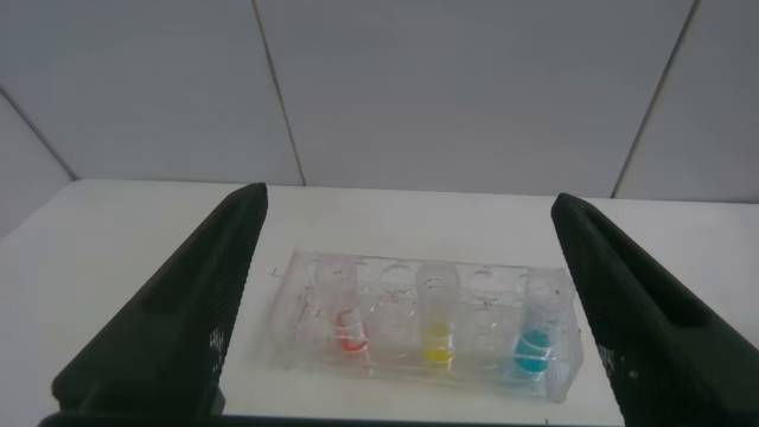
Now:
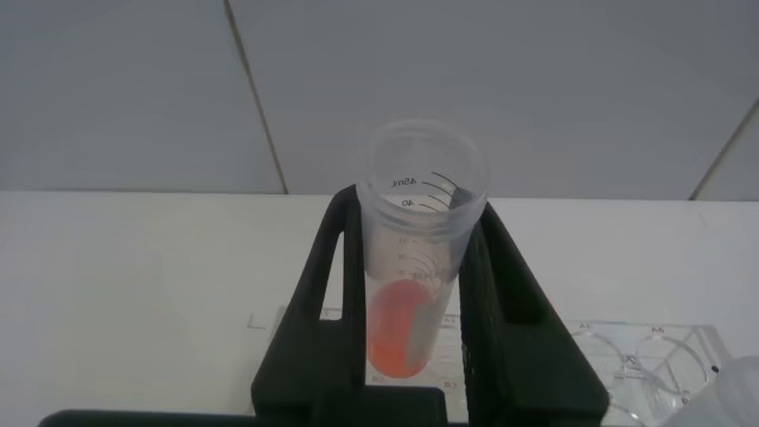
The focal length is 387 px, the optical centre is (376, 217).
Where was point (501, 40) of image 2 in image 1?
[453, 78]
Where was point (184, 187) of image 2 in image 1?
[226, 179]
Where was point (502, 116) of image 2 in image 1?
[459, 130]
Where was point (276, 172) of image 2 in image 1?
[296, 169]
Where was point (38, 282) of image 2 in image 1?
[123, 243]
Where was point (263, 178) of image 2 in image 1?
[286, 173]
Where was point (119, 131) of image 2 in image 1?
[182, 135]
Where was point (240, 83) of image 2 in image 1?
[271, 103]
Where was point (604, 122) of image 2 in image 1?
[534, 136]
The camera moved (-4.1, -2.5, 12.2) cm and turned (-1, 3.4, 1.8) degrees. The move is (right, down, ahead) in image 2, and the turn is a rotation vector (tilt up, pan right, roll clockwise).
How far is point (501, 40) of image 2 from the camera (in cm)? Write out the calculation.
In image 1: (453, 78)
Lens distortion: small
Corrected for the turn = (453, 78) rotated by (1, -3.4, -1.8) degrees = (425, 70)
Parallax in x = 425 - 501 = -76 px
Pixels from centre = 425 - 376 = 49 px
Depth = (focal length * move right - pixels from centre * move ahead) / parallax = (387 * (-4.1) - 49 * 12.2) / (-76) = (-1586.7 - 597.8) / (-76) = -2184.5 / (-76) = 28.7 cm
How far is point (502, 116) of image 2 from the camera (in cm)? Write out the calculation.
In image 1: (459, 130)
Lens distortion: small
Corrected for the turn = (459, 130) rotated by (1, -3.4, -1.8) degrees = (433, 122)
Parallax in x = 433 - 502 = -69 px
Pixels from centre = 433 - 376 = 57 px
Depth = (focal length * move right - pixels from centre * move ahead) / parallax = (387 * (-4.1) - 57 * 12.2) / (-69) = (-1586.7 - 695.4) / (-69) = -2282.1 / (-69) = 33.1 cm
